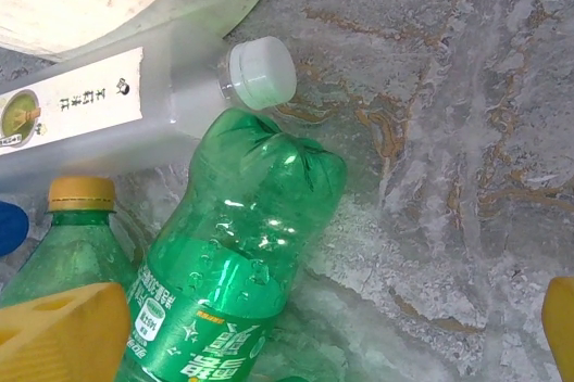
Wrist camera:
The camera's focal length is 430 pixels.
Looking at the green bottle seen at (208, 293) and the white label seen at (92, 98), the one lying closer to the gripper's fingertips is the green bottle.
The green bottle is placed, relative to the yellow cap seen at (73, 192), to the right in this shot.
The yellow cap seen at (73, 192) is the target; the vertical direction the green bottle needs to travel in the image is up.
